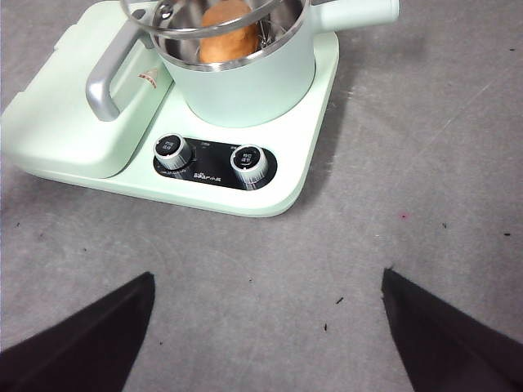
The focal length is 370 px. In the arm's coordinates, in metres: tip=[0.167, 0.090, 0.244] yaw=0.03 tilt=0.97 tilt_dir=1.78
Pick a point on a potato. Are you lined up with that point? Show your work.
Potato: at (232, 35)
Going straight down, the gripper lands at: (338, 376)
Offset right in the image ≈ -0.056 m
Offset up in the image ≈ 0.267 m
Image right, in the arm's axes = (cos(yaw), sin(yaw)) = (cos(0.03), sin(0.03)) = (1.000, 0.030)
Image up, in the arm's axes = (-sin(yaw), cos(yaw)) = (-0.030, 1.000)
Move = offset right × image right + offset up × image up = -0.056 × (1.000, 0.030) + 0.267 × (-0.030, 1.000) = (-0.064, 0.265) m
Goal = tip + move = (0.167, 0.090) + (-0.064, 0.265) = (0.103, 0.355) m
Distance to move = √((-0.064)² + 0.265²) = 0.273 m
Lined up (within 0.02 m)? 0.273 ≥ 0.02, so no
